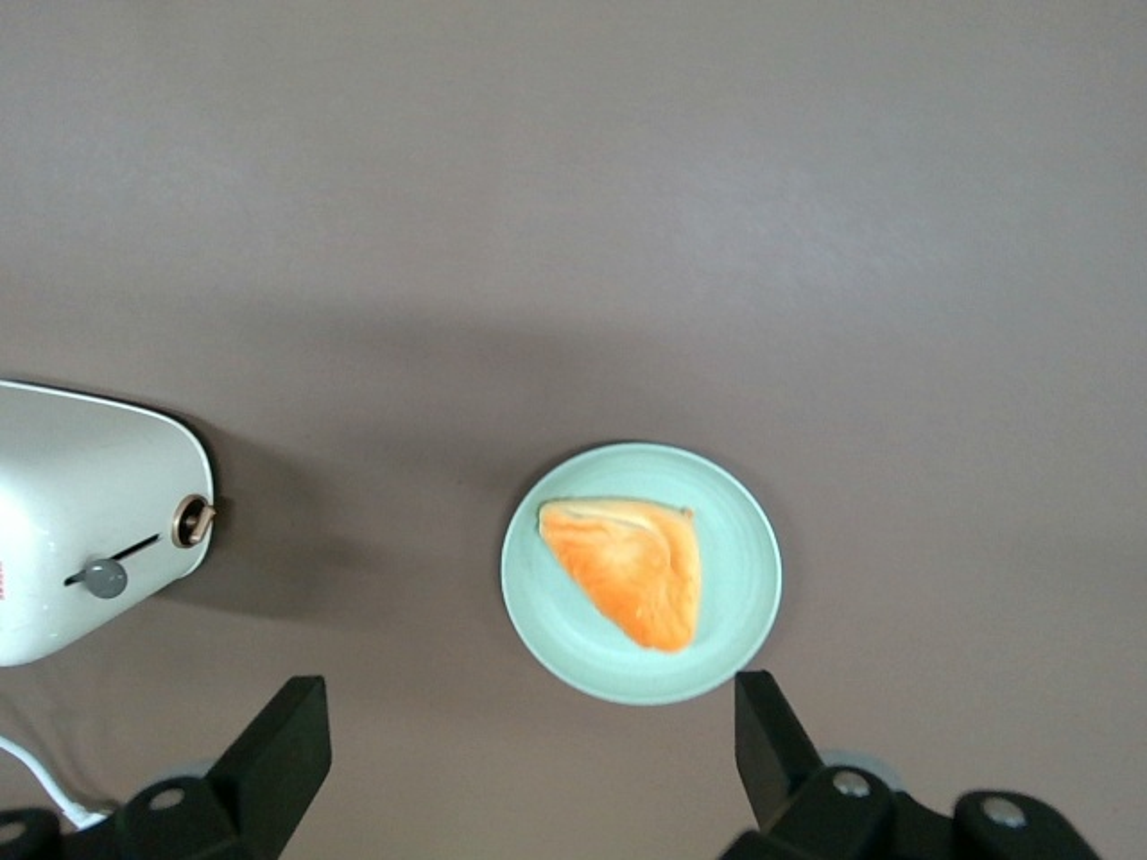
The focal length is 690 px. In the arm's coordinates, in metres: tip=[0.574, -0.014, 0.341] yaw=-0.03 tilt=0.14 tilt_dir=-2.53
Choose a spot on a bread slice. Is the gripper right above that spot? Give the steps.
Bread slice: pixel (631, 550)
Spot straight below the gripper: (623, 404)
Gap right in the picture ≈ 0.007 m
Gap up in the picture ≈ -0.094 m
Picture right, in the arm's axes = (cos(yaw), sin(yaw)) = (cos(-0.03), sin(-0.03)) = (1.000, -0.030)
Picture up, in the arm's axes = (-sin(yaw), cos(yaw)) = (0.030, 1.000)
Move = gap right × picture right + gap up × picture up = 0.007 × (1.000, -0.030) + (-0.094) × (0.030, 1.000) = (0.004, -0.094) m
New position = tip + move = (0.574, -0.014) + (0.004, -0.094) = (0.578, -0.108) m
Length of the move = √(0.004² + (-0.094)²) = 0.094 m
Lined up (within 0.02 m)? 0.094 ≥ 0.02, so no
